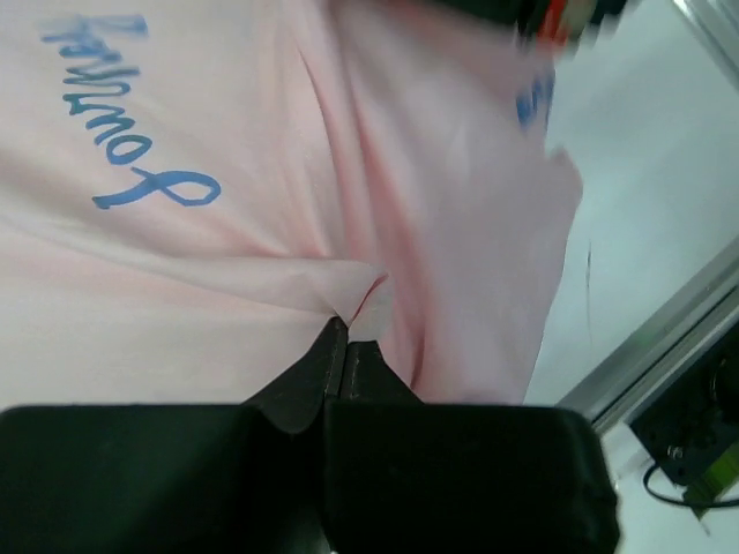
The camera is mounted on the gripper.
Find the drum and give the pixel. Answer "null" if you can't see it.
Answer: null
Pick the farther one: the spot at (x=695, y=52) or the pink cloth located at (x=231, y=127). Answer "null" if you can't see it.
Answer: the spot at (x=695, y=52)
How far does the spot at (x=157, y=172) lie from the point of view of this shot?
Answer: 24.0 centimeters
